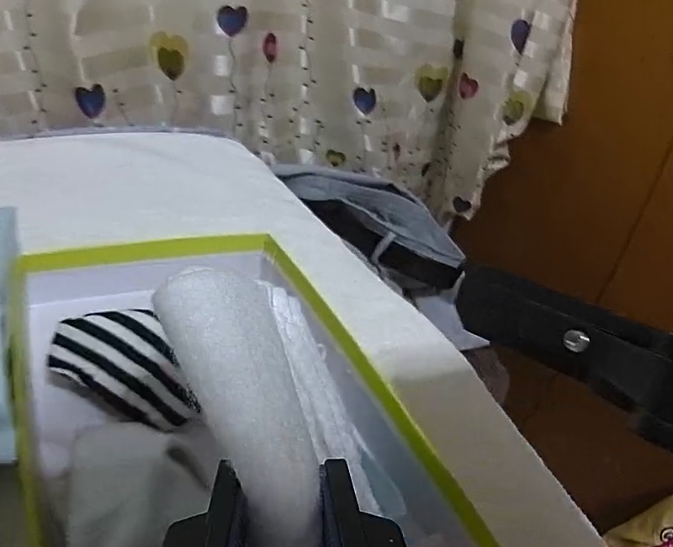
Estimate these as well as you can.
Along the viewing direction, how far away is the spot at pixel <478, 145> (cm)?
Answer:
93.3 centimeters
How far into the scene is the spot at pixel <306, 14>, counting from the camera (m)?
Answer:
0.775 meters
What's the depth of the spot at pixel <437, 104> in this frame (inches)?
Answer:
37.1 inches
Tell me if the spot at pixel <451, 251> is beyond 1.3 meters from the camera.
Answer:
no
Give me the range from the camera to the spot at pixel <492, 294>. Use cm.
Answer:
13.1 centimeters
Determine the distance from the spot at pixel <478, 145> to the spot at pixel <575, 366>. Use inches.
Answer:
35.0 inches
